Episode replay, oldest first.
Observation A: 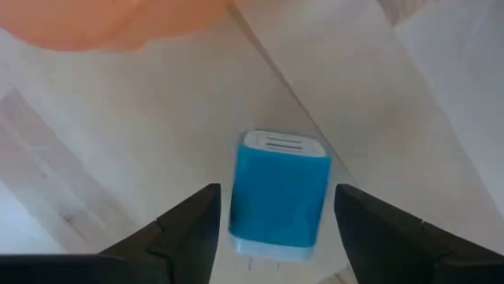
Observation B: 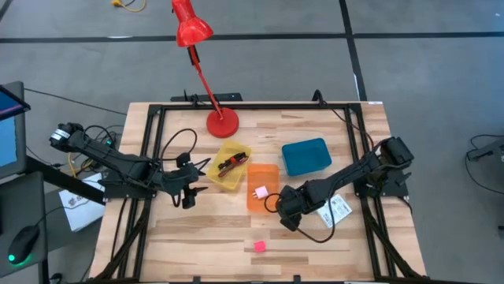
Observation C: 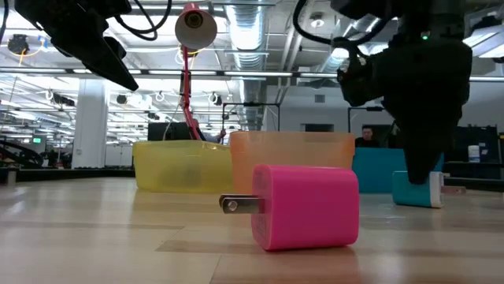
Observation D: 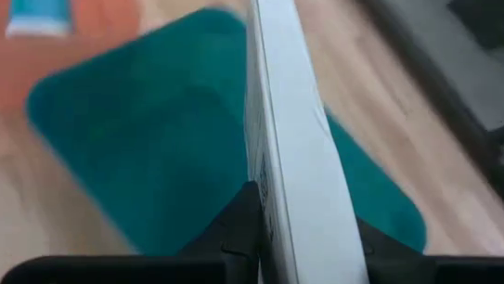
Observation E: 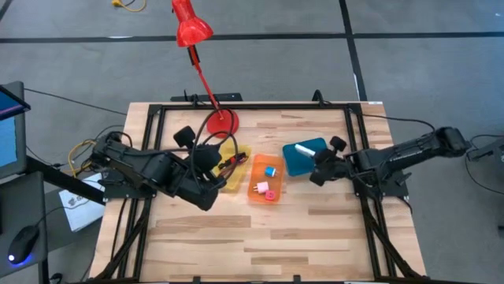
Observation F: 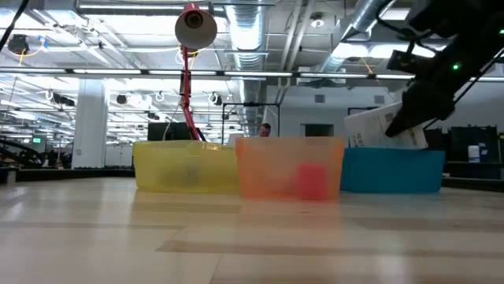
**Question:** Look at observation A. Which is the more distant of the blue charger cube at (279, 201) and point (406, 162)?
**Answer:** point (406, 162)

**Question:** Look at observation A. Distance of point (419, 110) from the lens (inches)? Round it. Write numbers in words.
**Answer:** five inches

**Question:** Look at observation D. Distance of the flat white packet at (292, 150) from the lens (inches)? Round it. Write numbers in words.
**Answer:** three inches

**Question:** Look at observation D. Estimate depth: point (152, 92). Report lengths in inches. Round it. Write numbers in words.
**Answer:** eight inches

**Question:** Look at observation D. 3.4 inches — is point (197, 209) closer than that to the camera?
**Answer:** nope

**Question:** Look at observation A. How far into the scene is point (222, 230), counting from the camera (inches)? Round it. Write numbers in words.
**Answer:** six inches

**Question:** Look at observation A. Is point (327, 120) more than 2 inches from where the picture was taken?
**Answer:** yep

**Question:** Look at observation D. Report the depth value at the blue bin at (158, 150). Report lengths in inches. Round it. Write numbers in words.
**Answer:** eight inches

